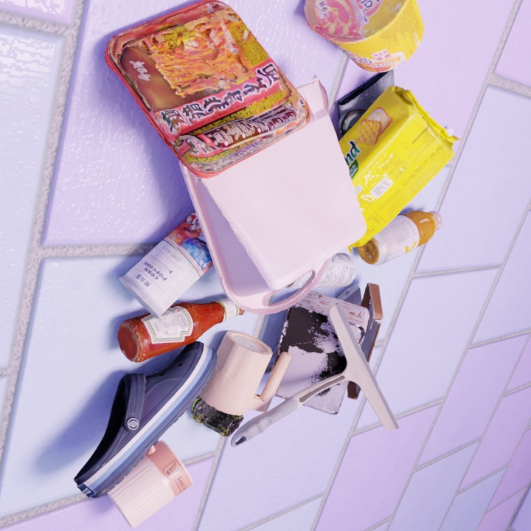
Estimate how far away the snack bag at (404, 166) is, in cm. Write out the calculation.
Edge pixels: (457, 137), (351, 246)
True size ≈ 22.8 cm
Apparent size = sqrt((457 - 351)^2 + (246 - 137)^2) = 152 px
Focal length ≈ 680 px
Distance = focal length * true size / apparent size = 680 * 22.8 / 152 = 102.0 cm
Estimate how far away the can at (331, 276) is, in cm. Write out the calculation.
Edge pixels: (292, 289), (347, 253)
True size ≈ 10.5 cm
Apparent size = sqrt((347 - 292)^2 + (289 - 253)^2) = 66 px
Distance = focal length * true size / apparent size = 680 * 10.5 / 66 = 108.2 cm
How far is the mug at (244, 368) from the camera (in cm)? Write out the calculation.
Edge pixels: (258, 339), (224, 413)
True size ≈ 12.7 cm
Apparent size = sqrt((258 - 224)^2 + (413 - 339)^2) = 81 px
Distance = focal length * true size / apparent size = 680 * 12.7 / 81 = 106.6 cm
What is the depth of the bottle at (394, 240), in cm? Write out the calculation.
Edge pixels: (359, 257), (439, 215)
True size ≈ 16.2 cm
Apparent size = sqrt((439 - 359)^2 + (257 - 215)^2) = 90 px
Distance = focal length * true size / apparent size = 680 * 16.2 / 90 = 122.4 cm
